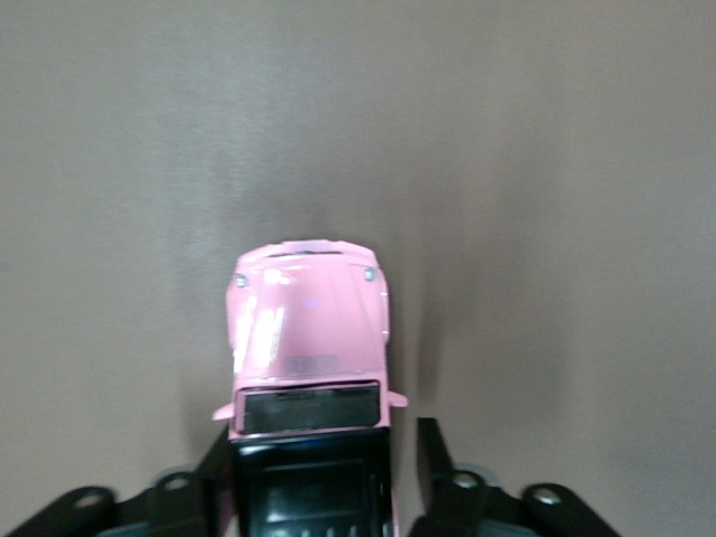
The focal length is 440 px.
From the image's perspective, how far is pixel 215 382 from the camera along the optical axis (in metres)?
0.158

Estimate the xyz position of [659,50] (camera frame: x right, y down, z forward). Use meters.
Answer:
(0.113, -0.084, 0.163)

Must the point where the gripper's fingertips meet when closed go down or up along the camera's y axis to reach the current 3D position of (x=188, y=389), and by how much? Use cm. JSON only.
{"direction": "up", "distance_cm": 2.0}

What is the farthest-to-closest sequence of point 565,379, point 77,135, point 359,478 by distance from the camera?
1. point 565,379
2. point 77,135
3. point 359,478

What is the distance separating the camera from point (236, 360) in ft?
0.417

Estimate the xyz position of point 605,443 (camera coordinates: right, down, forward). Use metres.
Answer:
(0.099, 0.069, 0.174)

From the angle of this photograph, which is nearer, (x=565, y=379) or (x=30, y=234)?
(x=30, y=234)

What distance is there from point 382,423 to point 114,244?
0.110m

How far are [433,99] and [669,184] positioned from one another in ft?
0.324

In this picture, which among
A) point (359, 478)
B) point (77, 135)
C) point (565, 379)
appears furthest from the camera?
point (565, 379)

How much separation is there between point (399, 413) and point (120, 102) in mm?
150

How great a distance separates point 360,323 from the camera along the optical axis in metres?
0.128

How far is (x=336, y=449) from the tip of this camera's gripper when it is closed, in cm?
4.8

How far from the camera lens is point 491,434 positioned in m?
0.169

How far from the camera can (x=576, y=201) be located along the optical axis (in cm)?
16.5

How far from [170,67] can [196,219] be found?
0.173 ft

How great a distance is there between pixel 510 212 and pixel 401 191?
42 mm

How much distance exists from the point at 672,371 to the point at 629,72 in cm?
11.9

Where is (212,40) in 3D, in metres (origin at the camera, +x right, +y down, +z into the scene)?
(-0.052, -0.080, 0.149)

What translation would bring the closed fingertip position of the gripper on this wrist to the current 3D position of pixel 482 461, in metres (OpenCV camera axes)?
(0.058, 0.012, 0.006)

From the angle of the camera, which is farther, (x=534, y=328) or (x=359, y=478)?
(x=534, y=328)

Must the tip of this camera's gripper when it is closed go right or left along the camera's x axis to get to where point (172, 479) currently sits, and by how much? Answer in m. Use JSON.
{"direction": "left", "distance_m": 0.040}

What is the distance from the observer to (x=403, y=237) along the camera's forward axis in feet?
0.525

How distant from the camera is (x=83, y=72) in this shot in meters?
0.146

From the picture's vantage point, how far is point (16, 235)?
0.486ft

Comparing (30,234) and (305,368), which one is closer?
(305,368)

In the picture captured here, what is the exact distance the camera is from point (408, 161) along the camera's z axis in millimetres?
158
